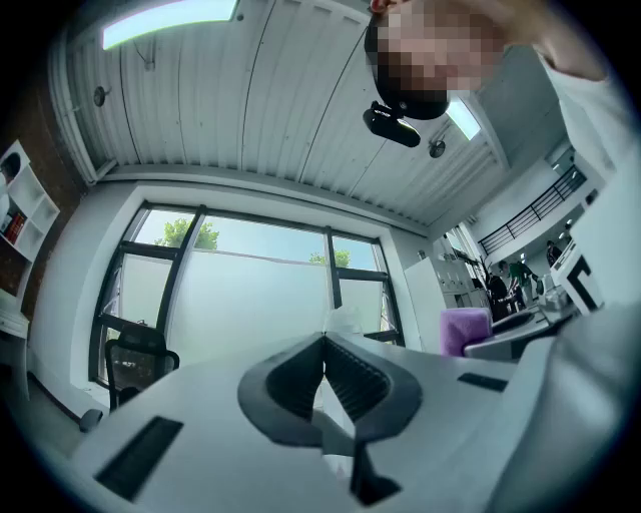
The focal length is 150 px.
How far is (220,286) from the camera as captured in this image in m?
1.32

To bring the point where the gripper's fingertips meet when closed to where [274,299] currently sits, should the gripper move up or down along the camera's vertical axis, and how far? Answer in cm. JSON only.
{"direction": "down", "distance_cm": 37.8}

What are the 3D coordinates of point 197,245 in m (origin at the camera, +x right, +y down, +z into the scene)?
(-1.356, -0.116, 1.402)

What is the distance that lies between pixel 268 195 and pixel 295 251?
0.74 metres

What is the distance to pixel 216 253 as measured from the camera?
1445mm

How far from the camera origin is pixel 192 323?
1070 millimetres

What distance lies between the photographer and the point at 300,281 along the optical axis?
1638 millimetres

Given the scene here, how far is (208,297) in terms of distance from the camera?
1.23 metres

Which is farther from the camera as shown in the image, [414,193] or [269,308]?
[414,193]

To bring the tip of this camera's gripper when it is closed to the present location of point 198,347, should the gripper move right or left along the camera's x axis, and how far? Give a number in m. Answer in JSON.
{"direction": "left", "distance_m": 1.080}

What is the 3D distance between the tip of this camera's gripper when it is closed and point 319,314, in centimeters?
153.2

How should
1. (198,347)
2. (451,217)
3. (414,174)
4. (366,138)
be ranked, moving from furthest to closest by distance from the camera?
(451,217), (414,174), (366,138), (198,347)

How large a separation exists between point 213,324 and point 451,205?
370.6cm

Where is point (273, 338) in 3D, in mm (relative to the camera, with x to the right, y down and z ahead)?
(-432, 766, 1276)

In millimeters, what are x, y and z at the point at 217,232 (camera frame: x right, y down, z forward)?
(-1197, -275, 1558)

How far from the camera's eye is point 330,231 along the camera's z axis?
2.03 metres

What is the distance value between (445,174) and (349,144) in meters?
1.45

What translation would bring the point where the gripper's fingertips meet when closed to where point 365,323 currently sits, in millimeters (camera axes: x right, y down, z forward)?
(535, 756, 1586)

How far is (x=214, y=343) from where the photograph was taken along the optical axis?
3.511 ft

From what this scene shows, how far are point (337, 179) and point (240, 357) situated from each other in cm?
215.6

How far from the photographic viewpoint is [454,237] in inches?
144.08

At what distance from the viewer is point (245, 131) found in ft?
3.79

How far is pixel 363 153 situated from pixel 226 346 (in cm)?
236.7

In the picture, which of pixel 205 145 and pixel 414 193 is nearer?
pixel 205 145

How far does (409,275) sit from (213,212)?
8.379 feet

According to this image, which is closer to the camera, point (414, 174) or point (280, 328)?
point (280, 328)

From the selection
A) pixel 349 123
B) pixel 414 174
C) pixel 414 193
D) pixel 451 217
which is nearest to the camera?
pixel 349 123
